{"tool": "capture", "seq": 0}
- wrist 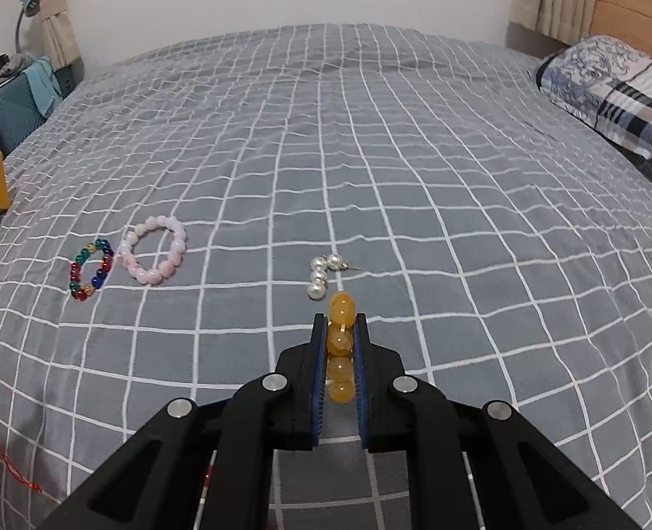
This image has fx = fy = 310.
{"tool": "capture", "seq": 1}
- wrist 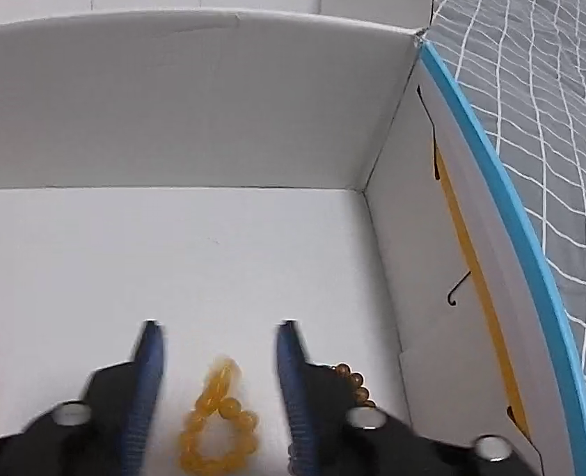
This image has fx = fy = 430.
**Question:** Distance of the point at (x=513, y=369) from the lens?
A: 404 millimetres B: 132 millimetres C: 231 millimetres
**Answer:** B

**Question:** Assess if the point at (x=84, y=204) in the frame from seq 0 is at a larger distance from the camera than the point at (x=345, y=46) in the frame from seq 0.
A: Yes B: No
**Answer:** B

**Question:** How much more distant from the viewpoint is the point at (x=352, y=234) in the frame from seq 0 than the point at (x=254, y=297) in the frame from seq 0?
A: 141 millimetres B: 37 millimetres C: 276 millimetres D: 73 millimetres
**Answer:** B

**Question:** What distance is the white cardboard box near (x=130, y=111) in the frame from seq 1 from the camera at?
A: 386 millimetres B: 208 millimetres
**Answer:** B

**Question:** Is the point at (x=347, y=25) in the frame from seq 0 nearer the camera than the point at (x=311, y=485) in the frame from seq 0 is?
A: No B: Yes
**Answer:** A

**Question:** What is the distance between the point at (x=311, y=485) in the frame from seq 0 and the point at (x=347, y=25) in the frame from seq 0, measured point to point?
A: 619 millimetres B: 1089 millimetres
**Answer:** B

